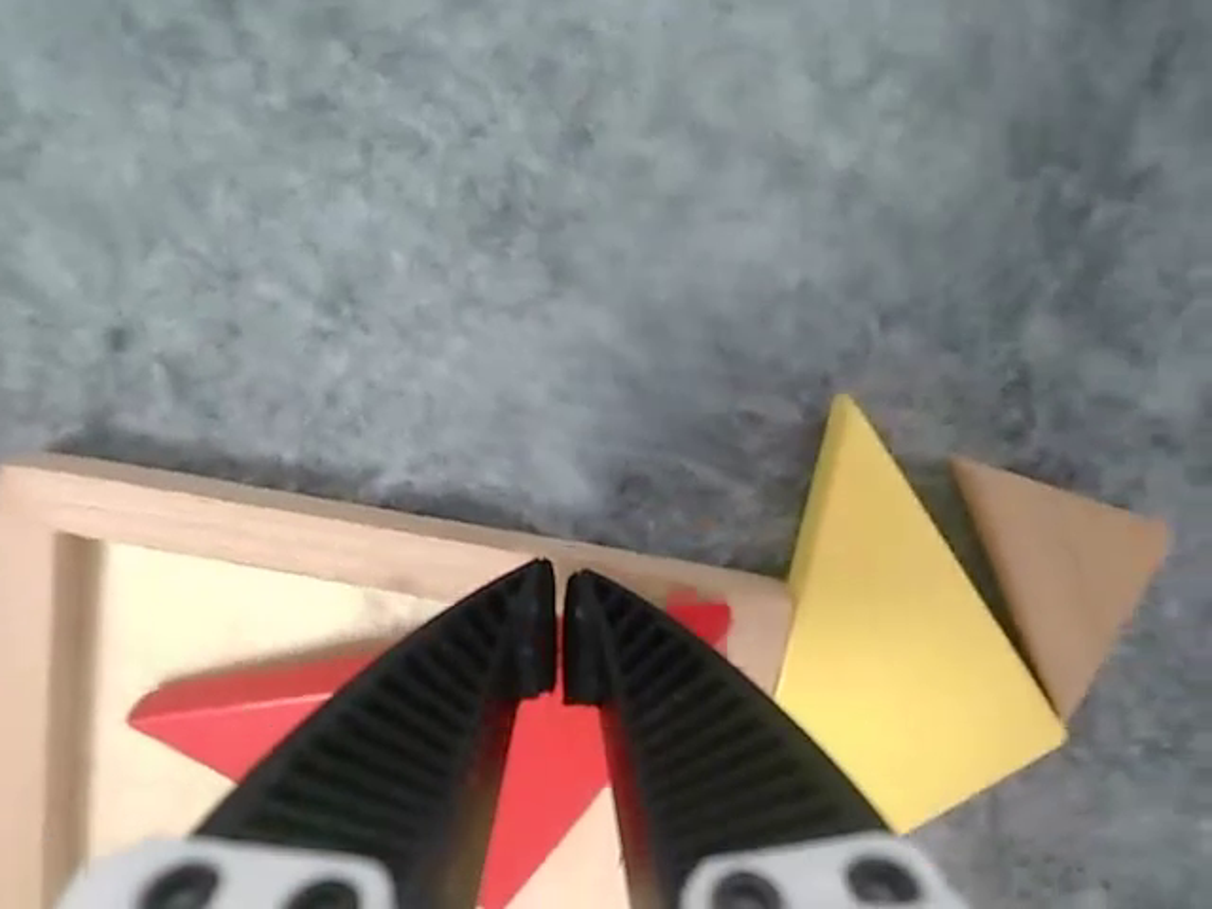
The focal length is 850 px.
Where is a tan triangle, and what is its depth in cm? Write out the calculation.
Location: (1061, 565)
Edge pixels: (1005, 592), (1164, 527)
Size in the image = √((1164 − 1005)² + (592 − 527)²) = 172 px
True size ≈ 2.7 cm
Distance = focal length × true size ÷ size in the image = 850 × 2.7 ÷ 172 = 13.3 cm
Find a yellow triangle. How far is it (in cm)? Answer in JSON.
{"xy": [900, 663], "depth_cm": 14.0}
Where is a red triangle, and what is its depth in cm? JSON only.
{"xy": [211, 712], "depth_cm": 13.8}
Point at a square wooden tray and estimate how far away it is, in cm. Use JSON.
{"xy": [286, 517], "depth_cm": 13.0}
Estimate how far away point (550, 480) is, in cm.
13.9
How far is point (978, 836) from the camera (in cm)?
15.4
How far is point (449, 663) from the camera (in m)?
0.10
